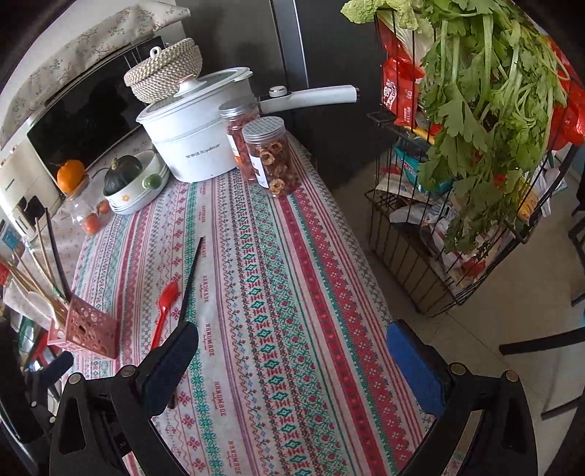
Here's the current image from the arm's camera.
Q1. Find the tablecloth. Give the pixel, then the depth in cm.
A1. x=293, y=275, 27 cm

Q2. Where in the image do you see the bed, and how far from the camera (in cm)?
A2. I don't see any bed in this image.

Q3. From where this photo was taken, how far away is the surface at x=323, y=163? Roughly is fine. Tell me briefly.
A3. It's about 61 cm away.

